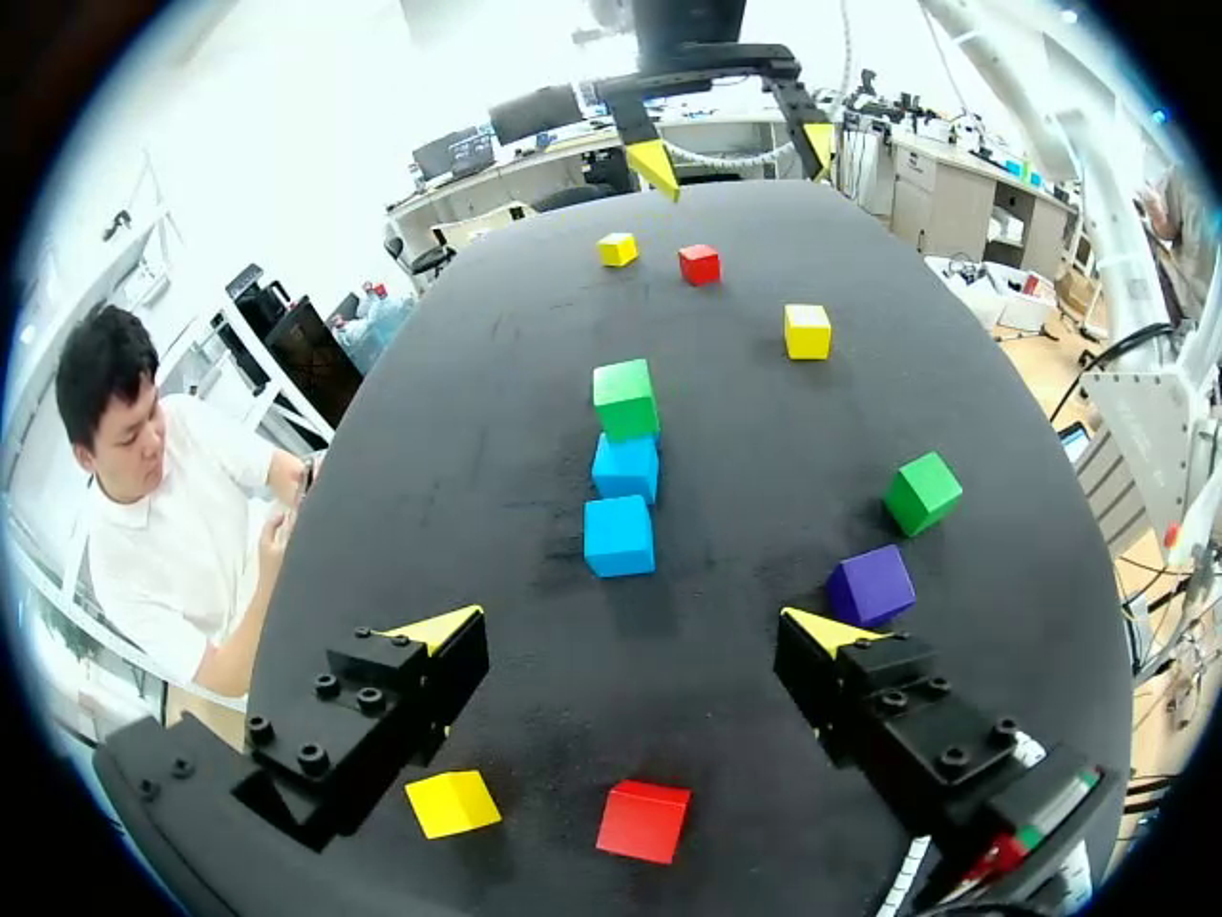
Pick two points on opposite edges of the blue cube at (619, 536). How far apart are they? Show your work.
Physical span ~ 3.2 cm
Edges: (585, 540), (651, 533)
Span in pixels = sqrt((651 - 585)**2 + (540 - 533)**2) = 66 px
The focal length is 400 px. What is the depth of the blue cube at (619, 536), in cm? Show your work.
Distance from the camera = focal length * physical span / span in pixels = 400 * 3.2 / 66 = 19.4 cm
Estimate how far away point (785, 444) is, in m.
0.235
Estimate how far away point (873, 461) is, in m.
0.213
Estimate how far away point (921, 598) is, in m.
0.160
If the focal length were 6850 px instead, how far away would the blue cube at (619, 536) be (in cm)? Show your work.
Distance from the camera = focal length * physical span / span in pixels = 6850 * 3.2 / 66 = 332.1 cm
